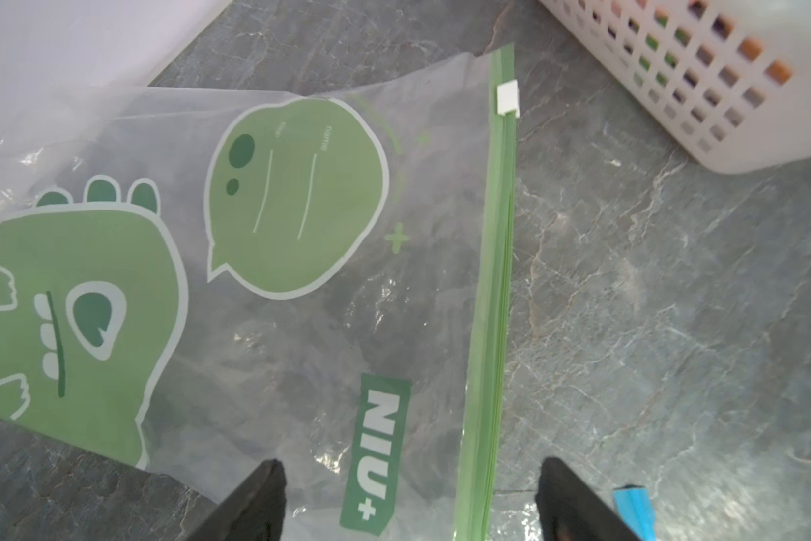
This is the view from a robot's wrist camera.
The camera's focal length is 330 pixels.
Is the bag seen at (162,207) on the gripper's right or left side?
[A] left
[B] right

A

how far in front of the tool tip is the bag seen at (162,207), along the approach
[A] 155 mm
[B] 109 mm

A

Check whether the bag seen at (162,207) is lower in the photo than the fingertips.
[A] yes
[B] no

B

